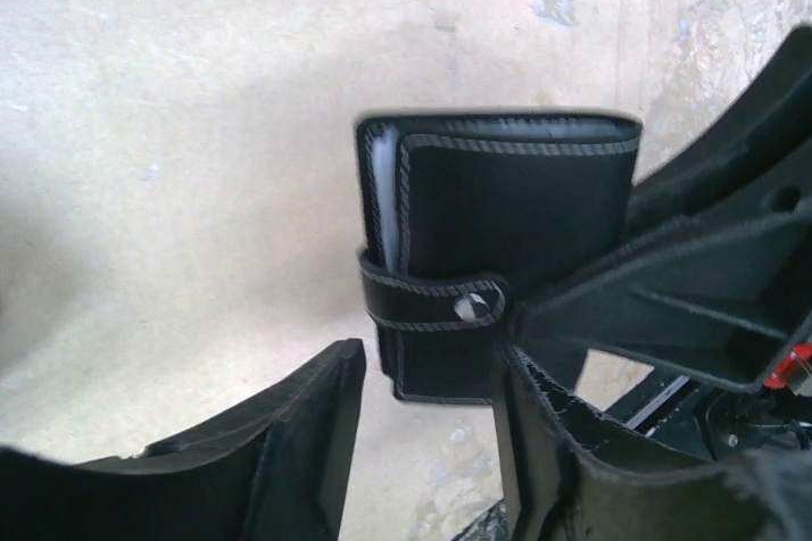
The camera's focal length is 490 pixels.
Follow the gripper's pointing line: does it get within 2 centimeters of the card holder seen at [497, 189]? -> nope
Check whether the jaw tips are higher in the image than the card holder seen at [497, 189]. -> nope
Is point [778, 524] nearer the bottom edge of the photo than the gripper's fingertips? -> yep
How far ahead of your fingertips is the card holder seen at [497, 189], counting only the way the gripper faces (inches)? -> 1.0
